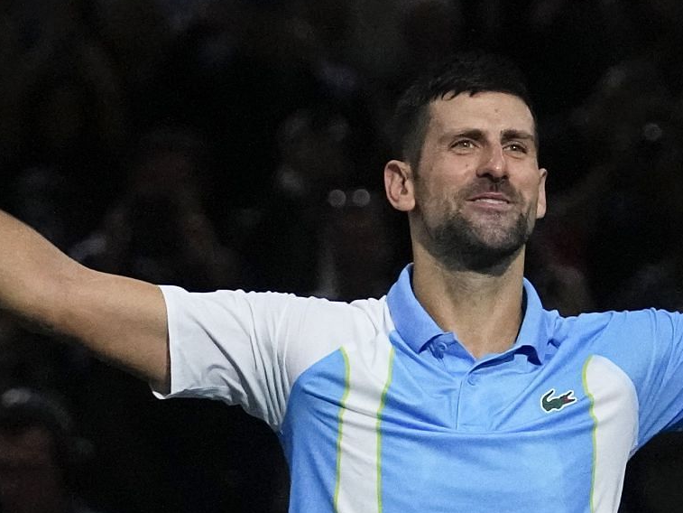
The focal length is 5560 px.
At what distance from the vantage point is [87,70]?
66.0 ft

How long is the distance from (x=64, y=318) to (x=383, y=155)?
11118mm

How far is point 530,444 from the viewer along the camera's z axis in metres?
8.30

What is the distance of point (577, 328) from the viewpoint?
8.73 metres

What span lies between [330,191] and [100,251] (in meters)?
0.81

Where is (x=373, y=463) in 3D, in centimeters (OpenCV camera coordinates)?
(5, 31, 831)

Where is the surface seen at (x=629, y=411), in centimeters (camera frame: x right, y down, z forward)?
(44, 24, 857)

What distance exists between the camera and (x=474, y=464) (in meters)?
8.24

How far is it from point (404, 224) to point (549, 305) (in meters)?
2.40

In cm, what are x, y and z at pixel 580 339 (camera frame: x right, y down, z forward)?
(37, 13, 867)

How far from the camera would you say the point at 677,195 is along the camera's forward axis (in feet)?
63.9

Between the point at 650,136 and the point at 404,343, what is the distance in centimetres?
1135

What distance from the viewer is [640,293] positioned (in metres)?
18.2

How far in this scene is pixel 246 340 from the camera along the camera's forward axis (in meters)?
8.62

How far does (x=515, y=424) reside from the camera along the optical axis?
8.34m

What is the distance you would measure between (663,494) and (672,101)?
3132 millimetres

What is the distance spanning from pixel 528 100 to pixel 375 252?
9027mm

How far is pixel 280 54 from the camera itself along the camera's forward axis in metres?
20.3
